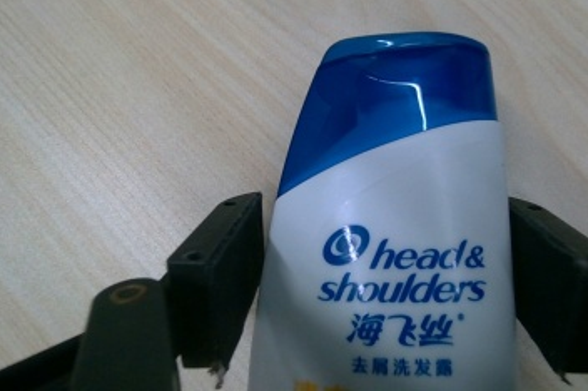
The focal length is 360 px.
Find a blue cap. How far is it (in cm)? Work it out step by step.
Position in the image: (403, 84)
Endpoints: (298, 122), (489, 55)
Apparent span = √((489 - 298)² + (122 - 55)²) = 202 px
Actual span ≈ 4.8 cm
Distance = focal length · actual span / apparent span = 360 · 4.8 / 202 = 8.6 cm
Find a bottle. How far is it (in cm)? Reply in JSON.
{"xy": [386, 313], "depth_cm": 7.1}
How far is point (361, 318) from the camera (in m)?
0.072
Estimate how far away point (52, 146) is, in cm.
11.1
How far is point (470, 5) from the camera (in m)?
0.117
